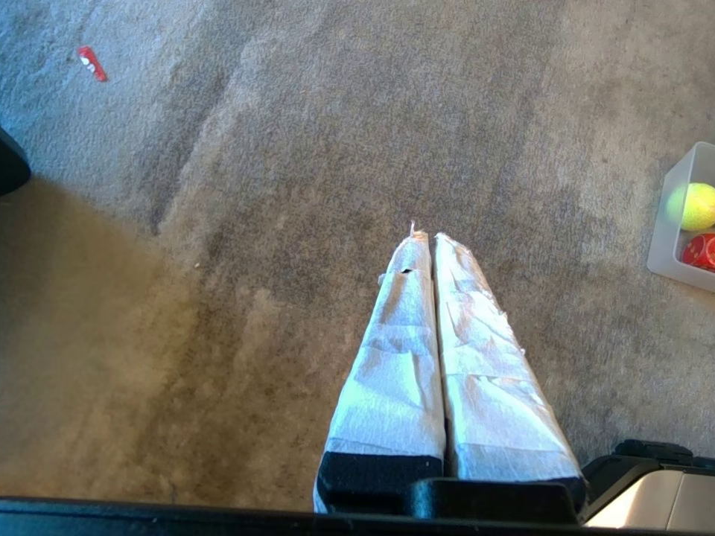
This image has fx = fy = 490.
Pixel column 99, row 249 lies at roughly 67 cm from the camera.
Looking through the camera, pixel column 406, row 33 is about 75 cm away.
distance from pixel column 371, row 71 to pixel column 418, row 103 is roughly 9 cm
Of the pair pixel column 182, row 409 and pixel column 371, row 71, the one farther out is pixel column 371, row 71.
